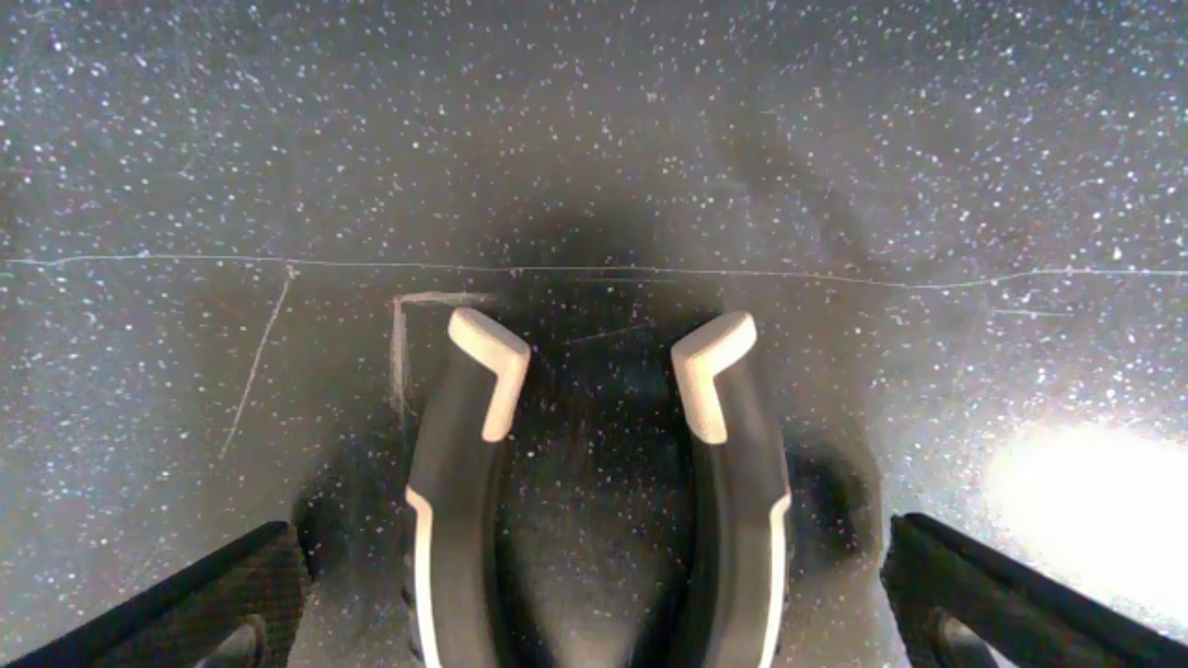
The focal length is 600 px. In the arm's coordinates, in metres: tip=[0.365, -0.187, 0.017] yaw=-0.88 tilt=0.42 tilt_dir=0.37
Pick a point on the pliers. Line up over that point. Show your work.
Pliers: at (728, 629)
Where the gripper would land: (580, 546)
Error right in the picture ~ 0.021 m
Error up in the picture ~ -0.007 m
Picture right, in the arm's axes = (cos(yaw), sin(yaw)) = (cos(-0.88), sin(-0.88)) = (0.637, -0.771)
Picture up, in the arm's axes = (-sin(yaw), cos(yaw)) = (0.771, 0.637)
Move = error right * picture right + error up * picture up = 0.021 * (0.637, -0.771) + (-0.007) * (0.771, 0.637) = (0.008, -0.021) m
Target = tip + move = (0.365, -0.187) + (0.008, -0.021) = (0.373, -0.208) m
Length of the move = sqrt(0.008**2 + (-0.021)**2) = 0.022 m
Lined up already (within 0.02 m)? 0.022 >= 0.02, so no
